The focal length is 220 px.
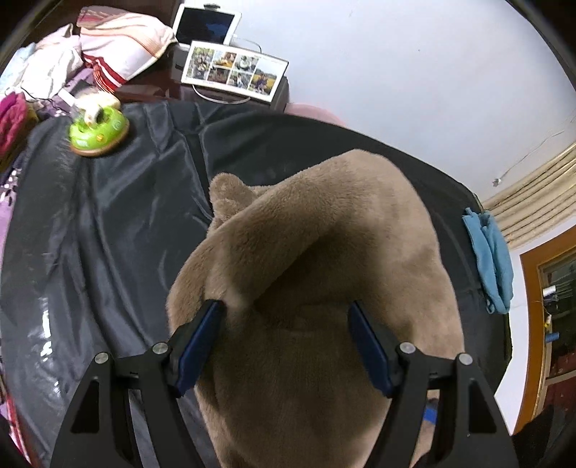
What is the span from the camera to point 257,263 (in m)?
0.108

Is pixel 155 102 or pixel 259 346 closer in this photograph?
pixel 259 346

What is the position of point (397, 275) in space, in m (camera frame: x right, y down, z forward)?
(0.075, 0.020, 0.134)

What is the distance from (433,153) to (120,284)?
123.5 centimetres

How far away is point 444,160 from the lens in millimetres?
868

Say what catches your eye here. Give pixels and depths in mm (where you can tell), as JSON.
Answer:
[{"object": "black sheet", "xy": [107, 234], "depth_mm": 145}, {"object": "green toy", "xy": [98, 131]}, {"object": "blue cloth", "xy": [491, 259]}, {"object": "thick brown fleece garment", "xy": [324, 252], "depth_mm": 126}, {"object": "tablet", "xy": [207, 25]}]

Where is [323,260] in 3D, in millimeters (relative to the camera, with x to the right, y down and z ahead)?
(23, 9, 127)

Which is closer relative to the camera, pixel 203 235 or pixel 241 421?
pixel 241 421

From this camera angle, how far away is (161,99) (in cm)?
45.7

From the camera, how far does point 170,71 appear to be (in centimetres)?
49.0

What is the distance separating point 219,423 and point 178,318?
6.3 centimetres

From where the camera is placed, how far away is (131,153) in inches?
6.94

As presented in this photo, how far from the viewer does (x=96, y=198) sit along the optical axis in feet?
0.484

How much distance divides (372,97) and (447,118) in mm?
372

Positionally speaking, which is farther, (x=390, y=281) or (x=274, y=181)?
(x=274, y=181)

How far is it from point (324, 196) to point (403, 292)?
8.4cm

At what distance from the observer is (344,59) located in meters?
0.581

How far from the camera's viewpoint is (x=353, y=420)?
9.6 cm
